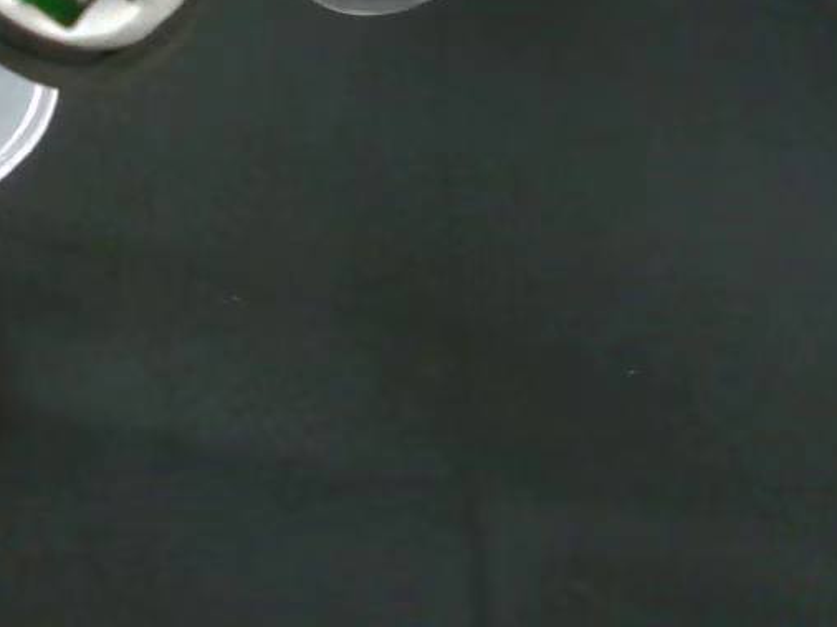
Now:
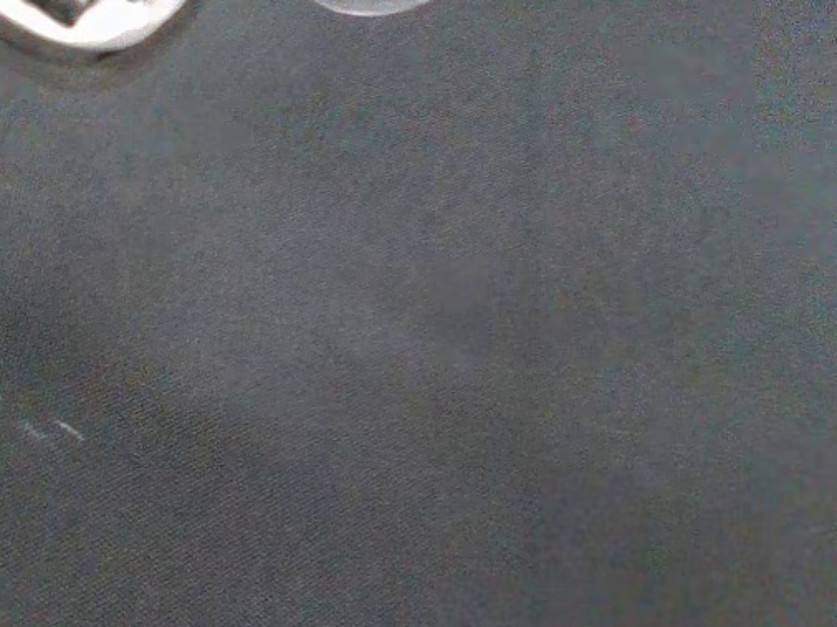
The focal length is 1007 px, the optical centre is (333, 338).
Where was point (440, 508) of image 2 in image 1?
[413, 353]
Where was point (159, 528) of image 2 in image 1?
[282, 356]
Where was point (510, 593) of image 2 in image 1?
[451, 391]
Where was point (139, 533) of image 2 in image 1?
[274, 357]
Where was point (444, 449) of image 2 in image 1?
[411, 326]
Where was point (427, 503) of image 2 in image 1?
[406, 350]
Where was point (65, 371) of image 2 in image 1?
[230, 287]
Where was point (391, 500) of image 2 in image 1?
[388, 348]
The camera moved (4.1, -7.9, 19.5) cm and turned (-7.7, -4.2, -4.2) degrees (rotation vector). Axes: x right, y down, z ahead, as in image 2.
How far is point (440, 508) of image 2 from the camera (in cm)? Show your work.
Match in image 1: (413, 353)
Lens distortion: small
With the camera's turn undone = (413, 353) rotated by (7.7, 4.2, 4.2) degrees = (492, 225)
Disparity in y = 225 - 508 = -283 px
Pixels from centre = 225 - 338 = -113 px
Depth = (focal length × move down - pixels from centre × move ahead) / disparity = (1007 × (-7.9) - (-113) × 19.5) / (-283) = (-7955.3 - (-2203.5)) / (-283) = -5751.8 / (-283) = 20.3 cm
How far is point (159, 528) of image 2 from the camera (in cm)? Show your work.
Match in image 1: (282, 356)
Lens distortion: small
With the camera's turn undone = (282, 356) rotated by (7.7, 4.2, 4.2) degrees = (360, 219)
Disparity in y = 219 - 528 = -309 px
Pixels from centre = 219 - 338 = -119 px
Depth = (focal length × move down - pixels from centre × move ahead) / disparity = (1007 × (-7.9) - (-119) × 19.5) / (-309) = (-7955.3 - (-2320.5)) / (-309) = -5634.8 / (-309) = 18.2 cm
